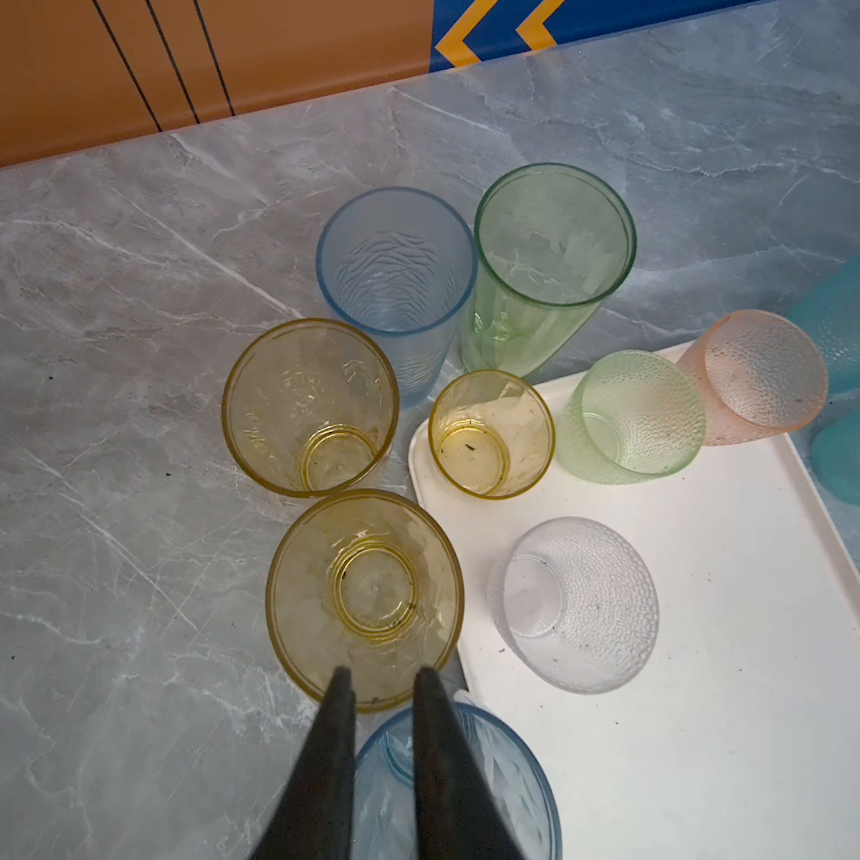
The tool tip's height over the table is 248 mm.
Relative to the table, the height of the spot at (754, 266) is 0 mm.
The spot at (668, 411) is 81 mm above the table.
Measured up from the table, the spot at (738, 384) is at 82 mm.
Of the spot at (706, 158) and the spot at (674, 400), the spot at (674, 400) is higher.
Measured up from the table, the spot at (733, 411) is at 82 mm.
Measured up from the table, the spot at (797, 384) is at 81 mm.
